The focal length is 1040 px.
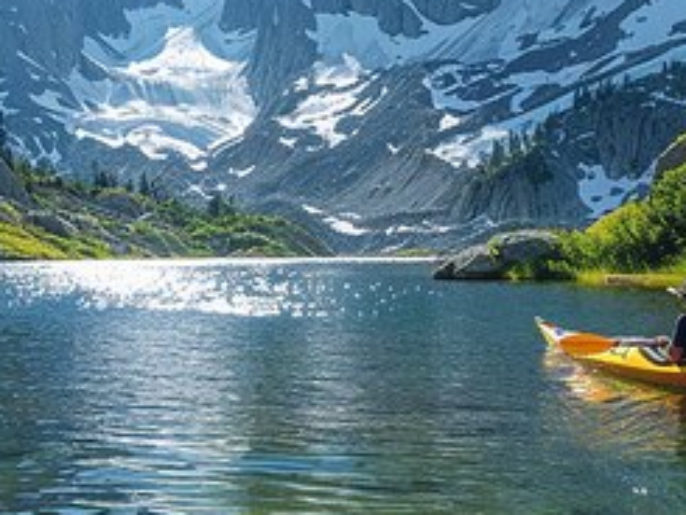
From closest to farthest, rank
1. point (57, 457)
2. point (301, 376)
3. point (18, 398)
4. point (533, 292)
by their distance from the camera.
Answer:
point (57, 457) < point (18, 398) < point (301, 376) < point (533, 292)

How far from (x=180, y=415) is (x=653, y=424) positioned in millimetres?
9249

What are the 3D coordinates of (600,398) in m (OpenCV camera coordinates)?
(5.63, 3.11, 23.90)

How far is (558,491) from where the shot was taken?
14.8 meters

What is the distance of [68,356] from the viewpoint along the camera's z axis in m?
32.7

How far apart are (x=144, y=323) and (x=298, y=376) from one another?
819 inches

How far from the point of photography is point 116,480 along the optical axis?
50.4 ft

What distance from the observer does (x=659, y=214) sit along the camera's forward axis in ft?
263

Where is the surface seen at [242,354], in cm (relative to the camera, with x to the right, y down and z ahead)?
(-333, 313, 3385)

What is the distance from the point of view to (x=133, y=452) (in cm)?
1749

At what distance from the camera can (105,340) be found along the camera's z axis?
38553mm

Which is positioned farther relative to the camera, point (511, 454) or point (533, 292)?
point (533, 292)

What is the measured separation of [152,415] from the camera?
21.4m

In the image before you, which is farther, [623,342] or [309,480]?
[623,342]

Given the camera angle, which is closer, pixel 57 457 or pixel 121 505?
pixel 121 505

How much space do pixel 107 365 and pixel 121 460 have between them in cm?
1418

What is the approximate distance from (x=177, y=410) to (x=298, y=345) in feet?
49.0

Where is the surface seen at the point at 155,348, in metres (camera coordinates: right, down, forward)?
(-6.53, 3.15, 35.74)

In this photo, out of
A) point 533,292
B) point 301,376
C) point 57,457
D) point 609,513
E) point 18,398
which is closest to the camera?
point 609,513

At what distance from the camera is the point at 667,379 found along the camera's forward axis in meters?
24.4

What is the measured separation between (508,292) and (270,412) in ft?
170

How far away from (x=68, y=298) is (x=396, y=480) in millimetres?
56203

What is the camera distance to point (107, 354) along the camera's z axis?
1326 inches
